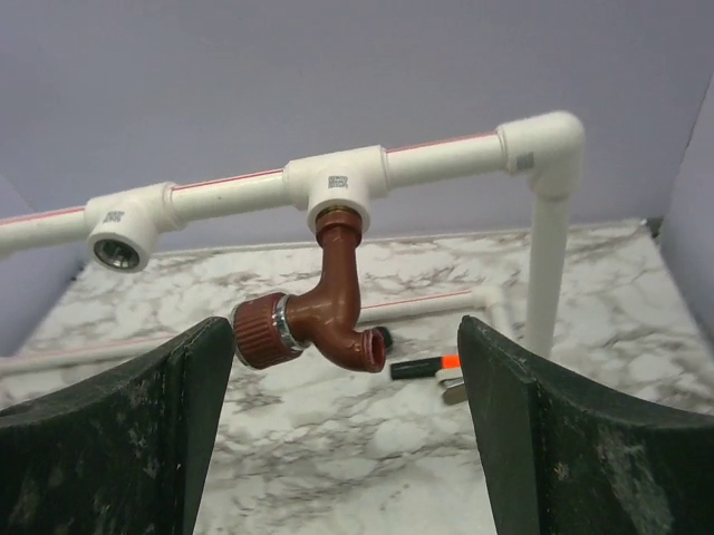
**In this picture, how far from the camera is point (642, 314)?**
Its depth is about 59.6 cm.

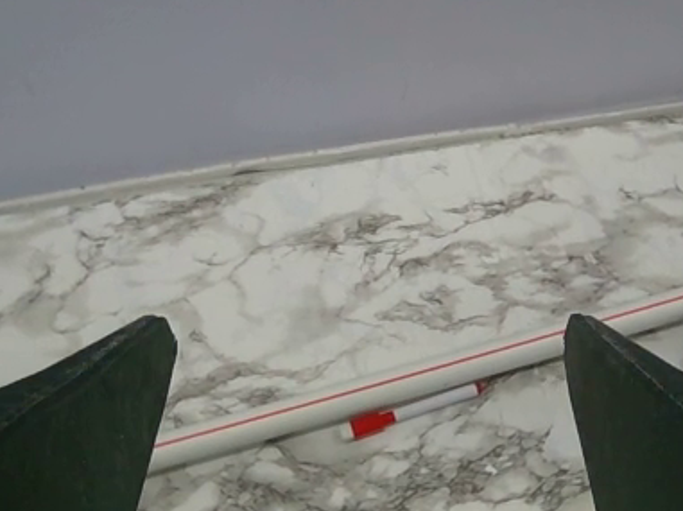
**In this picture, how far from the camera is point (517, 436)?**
Its depth is about 51.9 cm.

